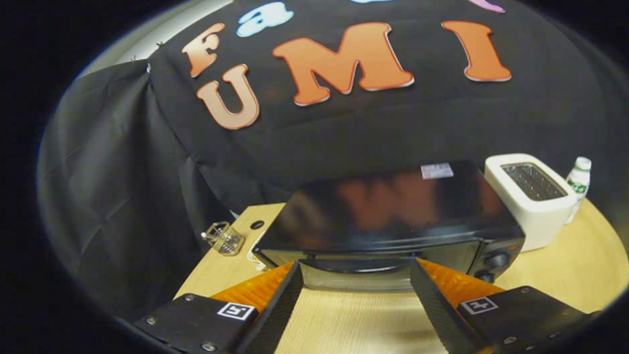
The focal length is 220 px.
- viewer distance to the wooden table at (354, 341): 26.5 cm.
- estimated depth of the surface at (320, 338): 29.1 cm.
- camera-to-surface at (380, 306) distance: 31.1 cm.
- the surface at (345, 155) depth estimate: 63.3 cm.
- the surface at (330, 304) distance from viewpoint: 35.9 cm.
